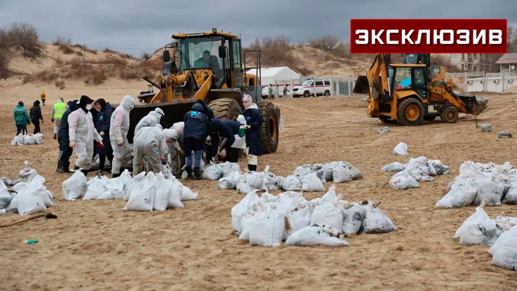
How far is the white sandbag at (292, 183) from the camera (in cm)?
928.1
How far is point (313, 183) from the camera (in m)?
9.250
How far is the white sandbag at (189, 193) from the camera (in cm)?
867.2
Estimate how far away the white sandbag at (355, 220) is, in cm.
631.2
